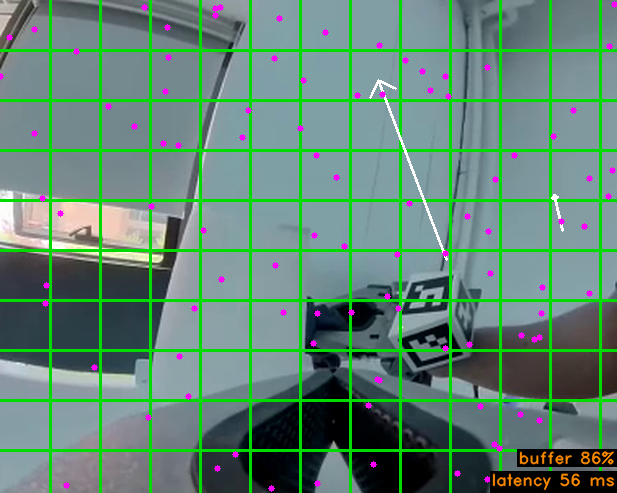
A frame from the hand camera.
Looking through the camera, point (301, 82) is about 64.1 cm away.
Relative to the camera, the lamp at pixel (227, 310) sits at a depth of 19.6 cm.
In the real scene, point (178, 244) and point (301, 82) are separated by 61.3 cm, point to point.
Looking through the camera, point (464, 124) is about 104.0 cm away.
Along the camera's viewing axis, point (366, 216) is 80.7 cm out.
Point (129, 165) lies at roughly 59.4 cm from the camera.
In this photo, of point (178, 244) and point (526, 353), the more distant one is point (178, 244).
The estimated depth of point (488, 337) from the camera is 21.8 cm.
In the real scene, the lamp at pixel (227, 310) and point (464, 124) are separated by 138.2 cm, point to point.
